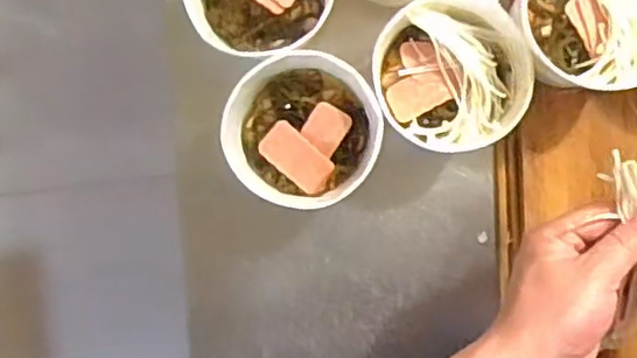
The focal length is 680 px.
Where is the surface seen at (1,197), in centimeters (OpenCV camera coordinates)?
(-70.0, 4.1, 148.3)

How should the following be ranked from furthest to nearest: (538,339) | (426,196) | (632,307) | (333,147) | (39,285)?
1. (39,285)
2. (426,196)
3. (333,147)
4. (632,307)
5. (538,339)

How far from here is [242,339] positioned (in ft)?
1.97

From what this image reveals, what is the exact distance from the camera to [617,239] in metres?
0.44

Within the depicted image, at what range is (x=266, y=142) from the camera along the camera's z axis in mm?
541

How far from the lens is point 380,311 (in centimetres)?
60.3

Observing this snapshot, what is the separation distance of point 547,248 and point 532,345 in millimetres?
66

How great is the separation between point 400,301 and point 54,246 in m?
1.15

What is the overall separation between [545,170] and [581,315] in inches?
7.39

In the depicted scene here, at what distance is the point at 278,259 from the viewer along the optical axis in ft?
1.97

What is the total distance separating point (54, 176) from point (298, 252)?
3.730ft

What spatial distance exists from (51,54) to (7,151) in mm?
257

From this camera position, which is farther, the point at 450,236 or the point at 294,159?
the point at 450,236

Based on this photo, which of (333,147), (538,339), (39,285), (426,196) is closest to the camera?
(538,339)

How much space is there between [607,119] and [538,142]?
0.198ft

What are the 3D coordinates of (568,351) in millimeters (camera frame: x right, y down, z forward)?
(148, 102, 412)

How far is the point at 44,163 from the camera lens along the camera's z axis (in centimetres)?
155.8

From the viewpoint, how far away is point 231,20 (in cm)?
55.9

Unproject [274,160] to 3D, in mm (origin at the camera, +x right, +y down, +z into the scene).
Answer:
(-35, -15, 545)

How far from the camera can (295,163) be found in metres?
0.55

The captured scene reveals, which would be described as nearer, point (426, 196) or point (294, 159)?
point (294, 159)

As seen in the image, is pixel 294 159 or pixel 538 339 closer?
pixel 538 339

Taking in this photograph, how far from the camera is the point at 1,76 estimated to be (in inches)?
59.50
